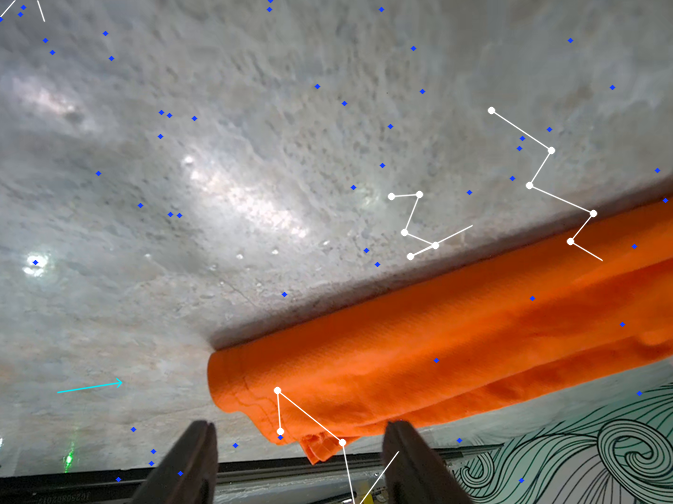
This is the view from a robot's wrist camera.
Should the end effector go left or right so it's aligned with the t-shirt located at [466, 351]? right
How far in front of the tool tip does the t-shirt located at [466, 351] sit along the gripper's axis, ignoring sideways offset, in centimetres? 5.9 cm
